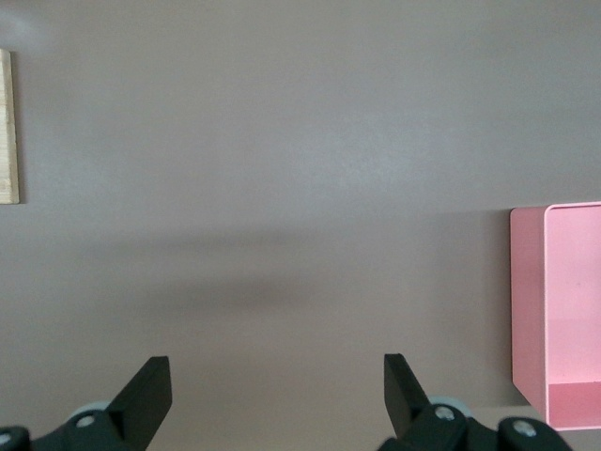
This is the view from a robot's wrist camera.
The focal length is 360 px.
**What distance is there between the surface at (422, 72) and the surface at (512, 127)? Use millimetres. Return JSON.**
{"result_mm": 167}

**Please tell me the depth of the surface at (586, 116) as seen from the camera. Use millimetres. Return JSON.**
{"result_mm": 566}

**Camera distance of the surface at (422, 72)? Use millimetres. Return JSON.**
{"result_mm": 563}

**please estimate depth for the surface at (512, 127)
Use millimetres. Return JSON.**
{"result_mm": 568}

**If I'm looking through this camera, how far away is the surface at (88, 279)? Use millimetres. Return JSON.**
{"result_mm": 594}

